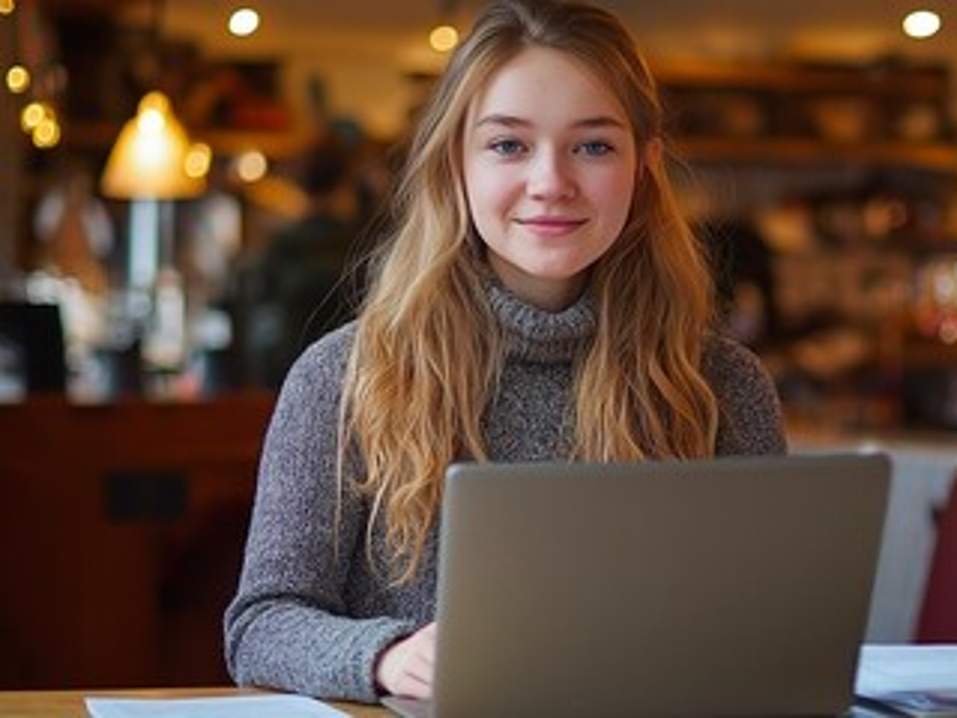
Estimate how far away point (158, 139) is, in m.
6.211
